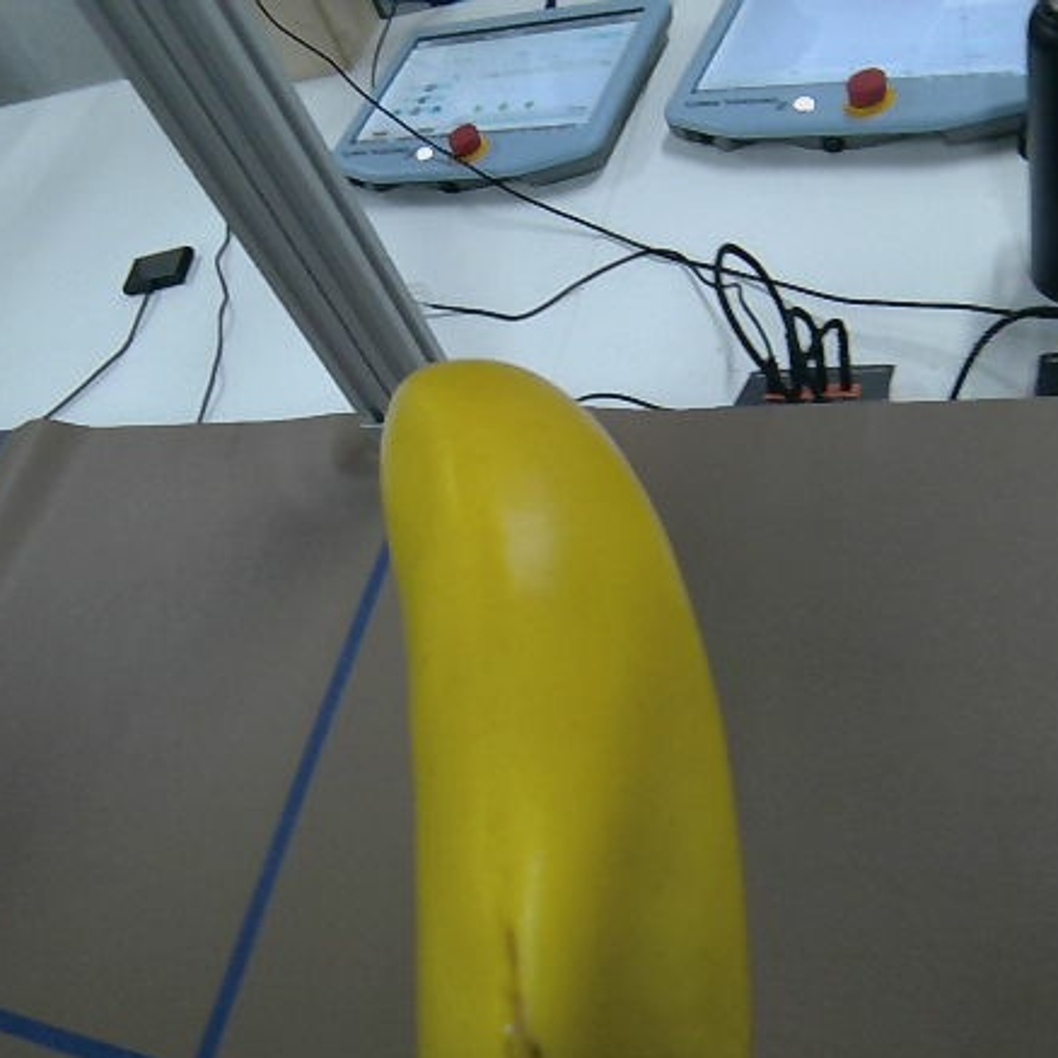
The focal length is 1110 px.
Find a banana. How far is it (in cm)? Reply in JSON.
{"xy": [580, 880], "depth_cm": 12.5}
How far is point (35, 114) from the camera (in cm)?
150.6
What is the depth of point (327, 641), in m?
0.636
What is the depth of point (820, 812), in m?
0.476
